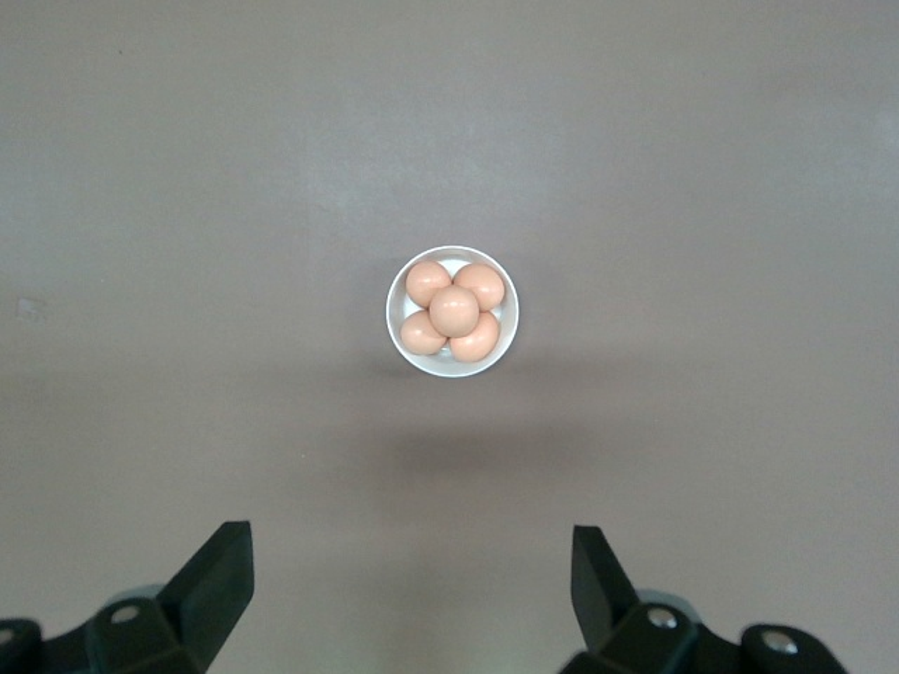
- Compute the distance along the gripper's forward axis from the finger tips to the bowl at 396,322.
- 34.9 cm or so.
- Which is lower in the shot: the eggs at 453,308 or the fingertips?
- In the shot, the fingertips appear lower than the eggs at 453,308.
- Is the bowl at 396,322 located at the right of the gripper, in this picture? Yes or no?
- No
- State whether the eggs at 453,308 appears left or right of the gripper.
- Going by the photo, right.
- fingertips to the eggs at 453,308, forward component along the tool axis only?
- About 31.6 cm.
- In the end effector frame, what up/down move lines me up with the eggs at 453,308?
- Around 5.0 cm up, I think.
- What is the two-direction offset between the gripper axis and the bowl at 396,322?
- Go 3.8 cm left and 3.5 cm up.
